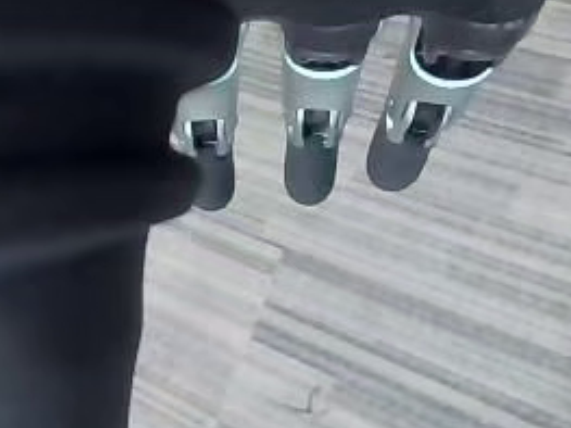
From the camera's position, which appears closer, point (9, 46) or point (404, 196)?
point (9, 46)

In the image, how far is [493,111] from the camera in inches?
25.59

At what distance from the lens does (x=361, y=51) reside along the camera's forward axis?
0.15m

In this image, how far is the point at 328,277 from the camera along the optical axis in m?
0.68

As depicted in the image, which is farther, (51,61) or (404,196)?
(404,196)

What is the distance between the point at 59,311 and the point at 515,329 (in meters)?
0.60

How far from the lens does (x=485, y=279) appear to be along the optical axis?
62.5cm

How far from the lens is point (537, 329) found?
1.968ft

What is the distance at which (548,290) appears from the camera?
0.60 metres

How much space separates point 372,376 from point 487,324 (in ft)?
0.39

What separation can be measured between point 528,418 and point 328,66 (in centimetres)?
52.6

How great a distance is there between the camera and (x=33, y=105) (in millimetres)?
52

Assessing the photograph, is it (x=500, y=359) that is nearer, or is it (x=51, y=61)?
(x=51, y=61)

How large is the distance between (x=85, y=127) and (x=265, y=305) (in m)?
0.66

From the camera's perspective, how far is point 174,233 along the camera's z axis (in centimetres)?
76.8

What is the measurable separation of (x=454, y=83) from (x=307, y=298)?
21.76 inches

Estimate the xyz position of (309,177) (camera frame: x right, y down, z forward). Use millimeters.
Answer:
(7, -10, 204)

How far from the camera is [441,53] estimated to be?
0.439 feet

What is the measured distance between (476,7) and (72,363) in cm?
7.6

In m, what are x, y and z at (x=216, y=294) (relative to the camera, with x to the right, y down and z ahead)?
(-0.077, 0.089, 0.732)

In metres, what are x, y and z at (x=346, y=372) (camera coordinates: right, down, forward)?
(0.062, 0.159, 0.657)
